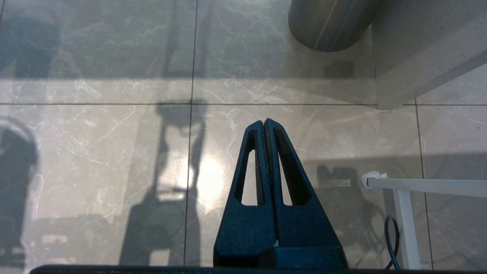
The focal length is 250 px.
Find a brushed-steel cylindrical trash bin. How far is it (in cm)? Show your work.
Location: (328, 22)
Edges: (289, 25), (368, 25)
Apparent size = 368 − 289 = 79 px
Physical size ≈ 19.5 cm
Distance from the camera = focal length × physical size ÷ apparent size = 250 × 19.5 ÷ 79 = 61.7 cm
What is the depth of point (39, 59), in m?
0.700
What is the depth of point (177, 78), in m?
0.675
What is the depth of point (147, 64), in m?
0.685
